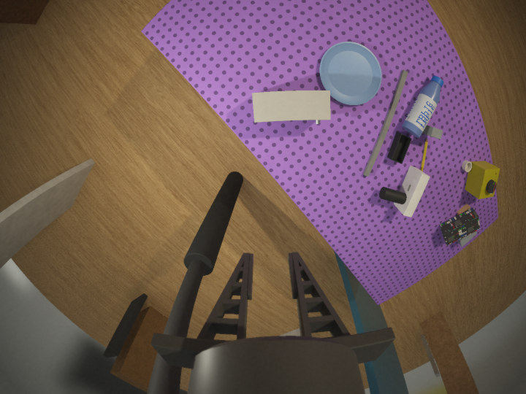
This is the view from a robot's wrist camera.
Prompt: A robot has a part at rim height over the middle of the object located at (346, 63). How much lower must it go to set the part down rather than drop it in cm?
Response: 0.7 cm.

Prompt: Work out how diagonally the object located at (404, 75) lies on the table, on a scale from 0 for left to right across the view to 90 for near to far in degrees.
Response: 74°.

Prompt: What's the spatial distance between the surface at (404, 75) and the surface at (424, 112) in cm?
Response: 9.1 cm.

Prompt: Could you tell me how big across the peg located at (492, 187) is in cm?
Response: 3.8 cm.

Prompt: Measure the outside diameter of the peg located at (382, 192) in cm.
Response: 2.9 cm.

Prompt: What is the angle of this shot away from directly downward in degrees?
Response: 26°.

